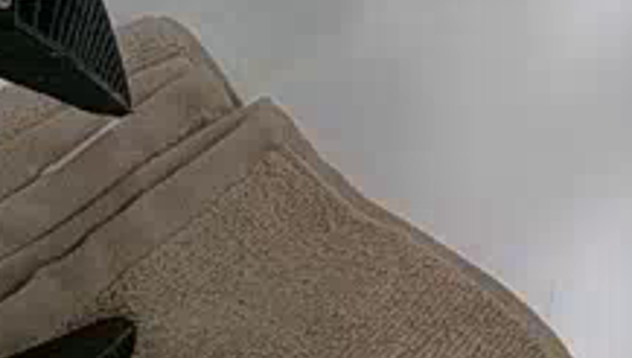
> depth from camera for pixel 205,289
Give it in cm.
22.4 cm
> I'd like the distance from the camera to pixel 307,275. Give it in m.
0.236 m
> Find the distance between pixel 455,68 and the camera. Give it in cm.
33.7 cm
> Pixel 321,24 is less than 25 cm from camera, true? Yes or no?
no
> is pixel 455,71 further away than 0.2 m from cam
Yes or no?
yes
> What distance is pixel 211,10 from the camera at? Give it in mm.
302 mm
